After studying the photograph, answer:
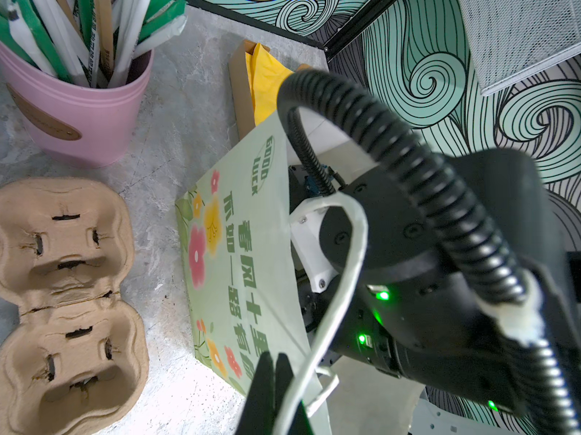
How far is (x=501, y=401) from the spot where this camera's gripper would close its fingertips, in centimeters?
9.7

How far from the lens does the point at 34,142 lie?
0.25 meters

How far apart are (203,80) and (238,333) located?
1.303 ft

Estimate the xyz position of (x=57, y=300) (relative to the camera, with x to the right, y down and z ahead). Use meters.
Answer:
(-0.203, 0.068, 0.194)

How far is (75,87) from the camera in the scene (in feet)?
0.53

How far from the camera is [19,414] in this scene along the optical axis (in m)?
0.17

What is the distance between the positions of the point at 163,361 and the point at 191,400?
66mm

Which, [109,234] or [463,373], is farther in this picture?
[109,234]

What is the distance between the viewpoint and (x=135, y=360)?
0.23 m

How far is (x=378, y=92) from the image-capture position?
671 millimetres

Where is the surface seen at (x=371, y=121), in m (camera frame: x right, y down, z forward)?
(0.020, -0.023, 0.064)

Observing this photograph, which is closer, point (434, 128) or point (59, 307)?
point (59, 307)

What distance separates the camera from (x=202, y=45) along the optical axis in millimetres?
424

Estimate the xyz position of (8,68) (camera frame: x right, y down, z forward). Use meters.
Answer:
(-0.197, -0.098, 0.156)

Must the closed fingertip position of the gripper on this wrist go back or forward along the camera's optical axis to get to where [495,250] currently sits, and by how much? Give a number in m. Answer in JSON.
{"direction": "back", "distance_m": 0.029}

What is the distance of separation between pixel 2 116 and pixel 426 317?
41.0 cm

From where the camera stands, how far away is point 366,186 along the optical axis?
113 millimetres

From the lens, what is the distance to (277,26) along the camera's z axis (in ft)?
1.96

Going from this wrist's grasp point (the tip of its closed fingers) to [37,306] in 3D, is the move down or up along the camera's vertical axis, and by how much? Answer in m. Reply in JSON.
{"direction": "down", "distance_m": 0.019}

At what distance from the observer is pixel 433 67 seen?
58.2 cm

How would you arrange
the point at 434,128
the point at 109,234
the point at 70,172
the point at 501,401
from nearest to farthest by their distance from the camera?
the point at 501,401
the point at 109,234
the point at 70,172
the point at 434,128

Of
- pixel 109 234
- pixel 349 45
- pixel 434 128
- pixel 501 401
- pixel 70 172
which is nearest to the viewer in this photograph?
pixel 501 401

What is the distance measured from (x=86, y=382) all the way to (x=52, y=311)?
3.49 inches

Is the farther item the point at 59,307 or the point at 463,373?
the point at 59,307

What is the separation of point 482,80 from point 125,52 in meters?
0.54

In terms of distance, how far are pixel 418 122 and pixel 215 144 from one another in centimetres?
49.4

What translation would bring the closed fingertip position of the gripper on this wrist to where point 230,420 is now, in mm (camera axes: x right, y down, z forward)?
(-79, 220, 246)
